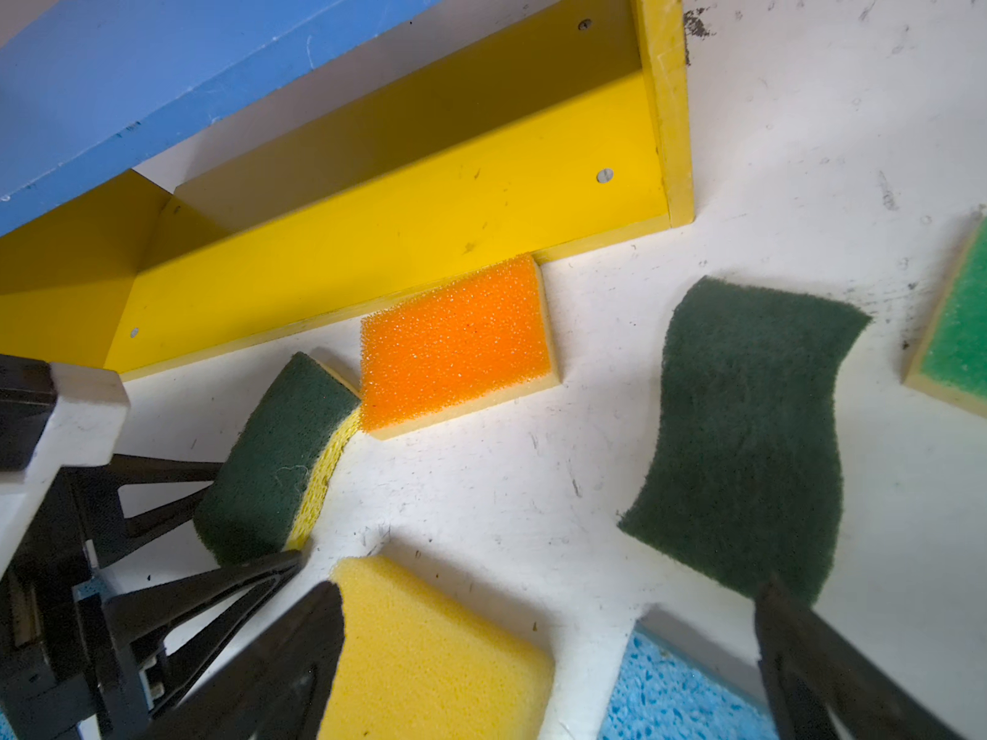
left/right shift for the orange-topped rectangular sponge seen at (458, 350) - left by 5.0cm
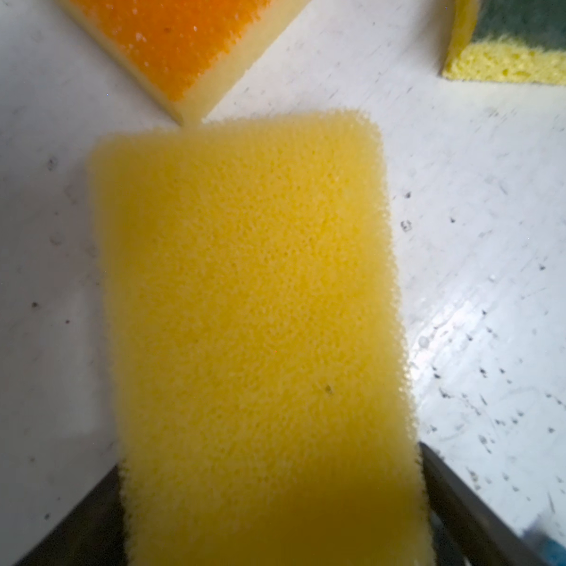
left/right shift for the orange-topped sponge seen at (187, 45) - left by 2.3cm
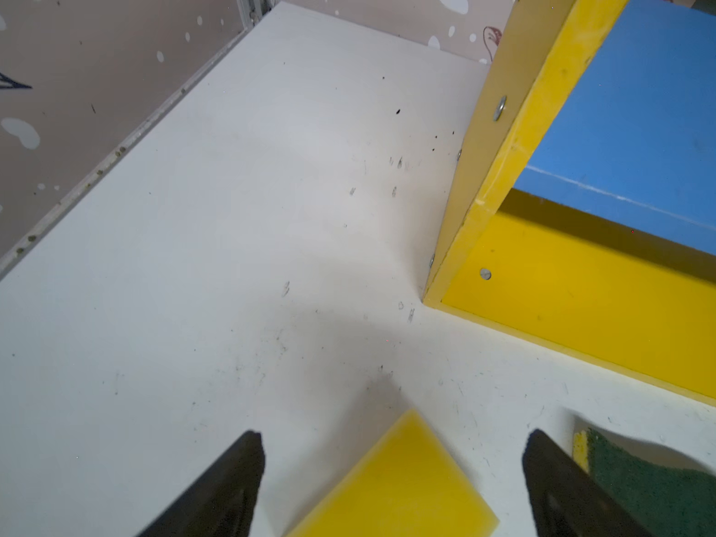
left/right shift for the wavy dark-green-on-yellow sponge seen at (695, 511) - right by 18.3cm
